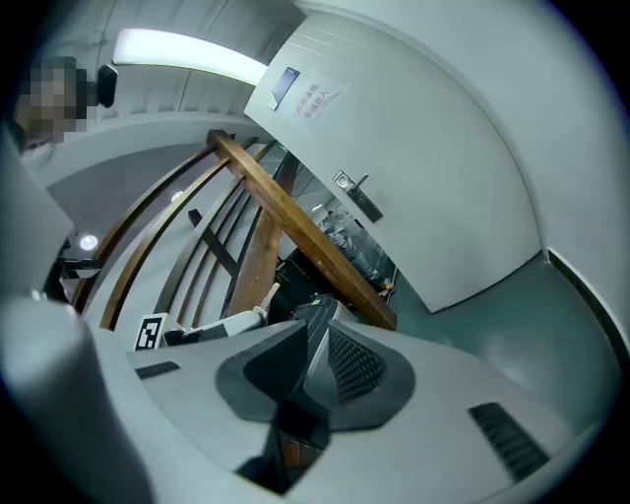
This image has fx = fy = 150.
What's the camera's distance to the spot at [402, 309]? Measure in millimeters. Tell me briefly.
Roughly 1185 mm.
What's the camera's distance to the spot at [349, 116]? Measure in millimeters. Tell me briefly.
Roughly 583 mm.
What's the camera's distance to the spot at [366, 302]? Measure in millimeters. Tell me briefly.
Roughly 1043 mm.
